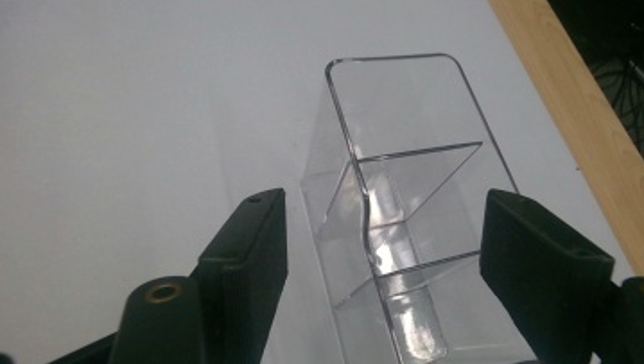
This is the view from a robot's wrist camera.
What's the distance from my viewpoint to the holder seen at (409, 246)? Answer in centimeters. around 24.2 centimeters
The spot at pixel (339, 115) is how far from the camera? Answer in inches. around 5.9 inches
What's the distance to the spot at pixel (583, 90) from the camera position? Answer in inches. around 14.4 inches
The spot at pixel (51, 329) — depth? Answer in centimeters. around 19.0 centimeters
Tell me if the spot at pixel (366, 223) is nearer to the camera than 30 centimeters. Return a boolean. true
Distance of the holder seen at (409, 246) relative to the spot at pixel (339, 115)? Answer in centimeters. around 12.2 centimeters
